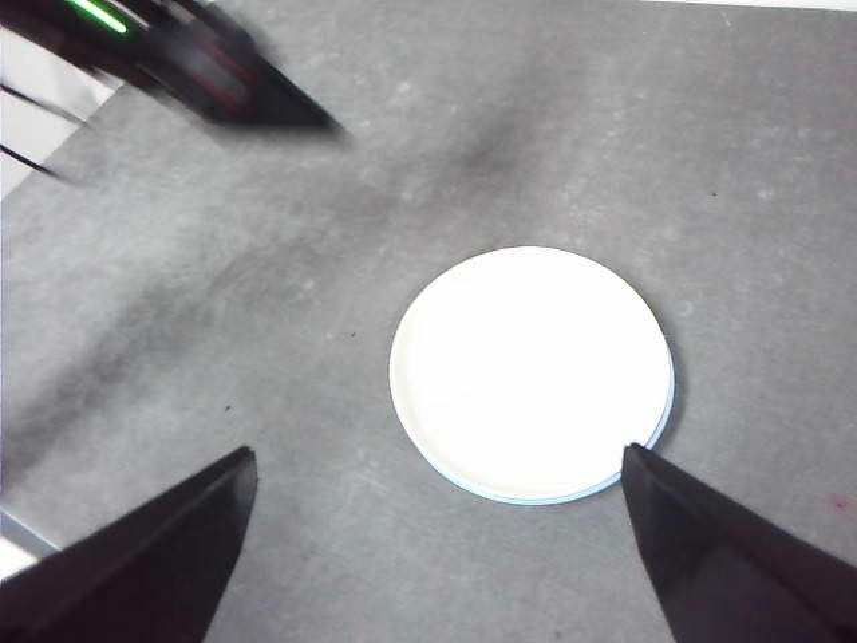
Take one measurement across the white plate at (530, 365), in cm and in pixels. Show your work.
Actual span ≈ 20.7 cm
Edge pixels: (436, 469), (624, 281)
Span in pixels = √((624 − 436)² + (469 − 281)²) = 266 px
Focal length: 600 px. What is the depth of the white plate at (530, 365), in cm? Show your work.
Distance from the camera = focal length × actual span / span in pixels = 600 × 20.7 / 266 = 46.7 cm
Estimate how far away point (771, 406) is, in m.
0.421
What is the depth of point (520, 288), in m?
0.508
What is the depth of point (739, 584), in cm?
8.2
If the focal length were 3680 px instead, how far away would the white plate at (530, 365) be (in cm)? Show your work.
Distance from the camera = focal length × actual span / span in pixels = 3680 × 20.7 / 266 = 286.4 cm
